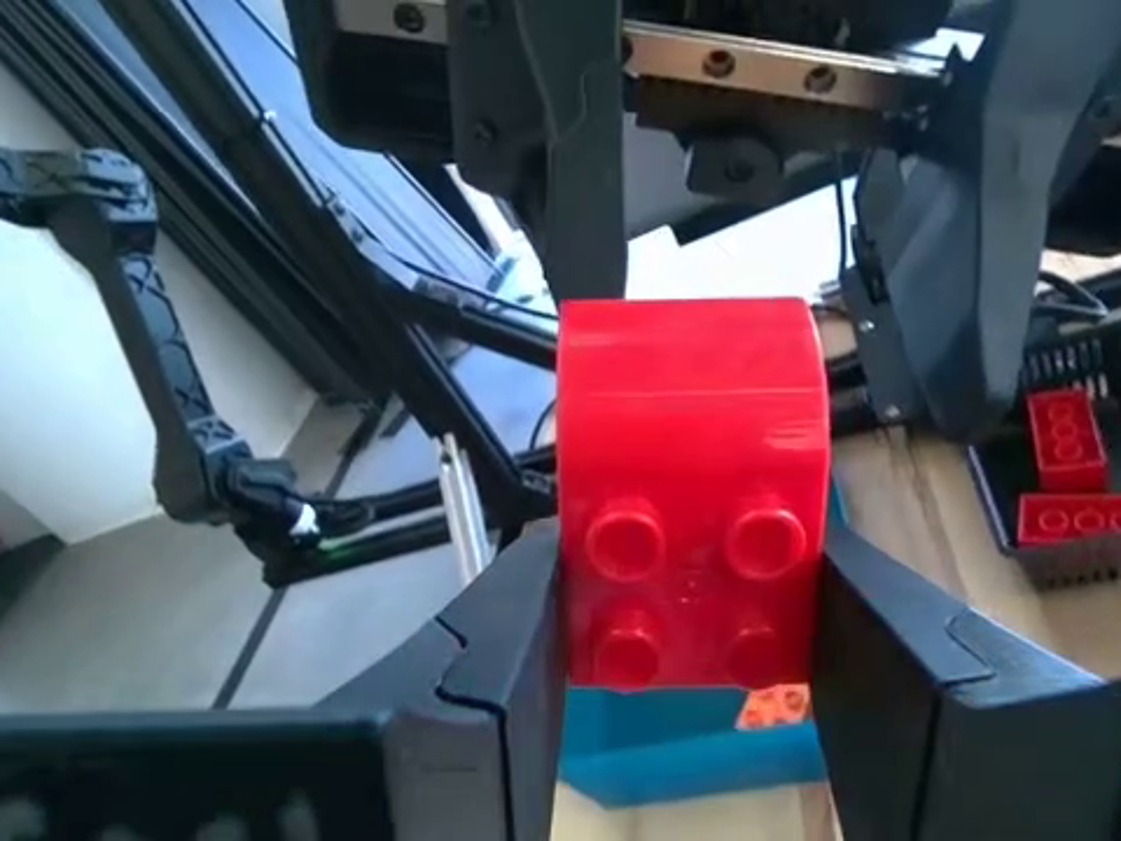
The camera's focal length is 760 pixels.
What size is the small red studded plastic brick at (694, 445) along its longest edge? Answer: roughly 4.9 cm
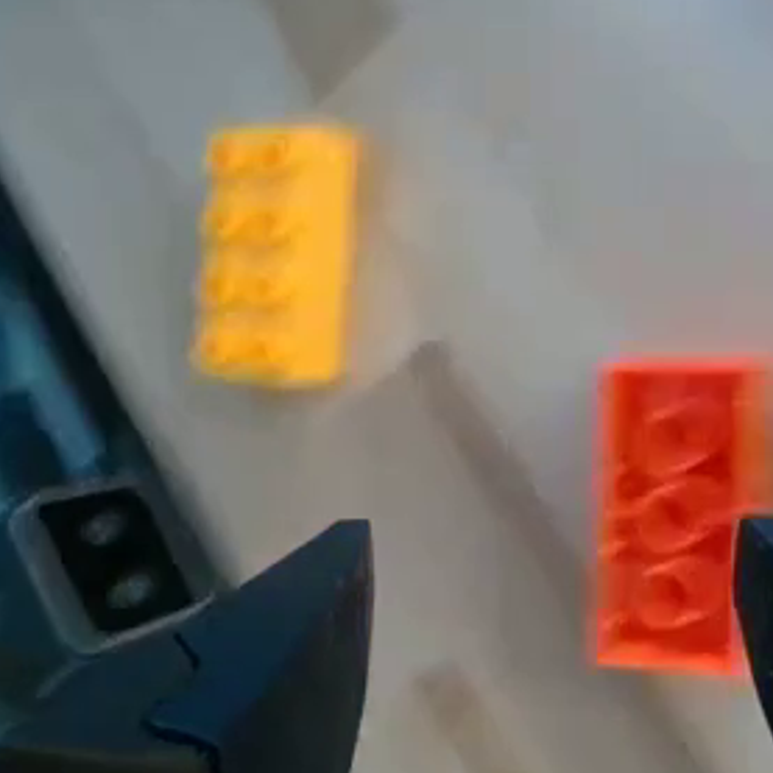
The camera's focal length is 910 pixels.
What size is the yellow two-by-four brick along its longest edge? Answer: roughly 6.2 cm
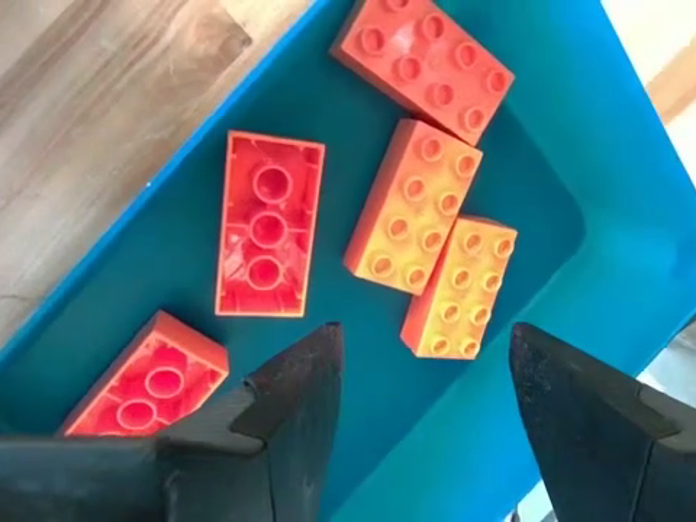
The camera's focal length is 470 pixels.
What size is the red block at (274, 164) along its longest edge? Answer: roughly 6.4 cm
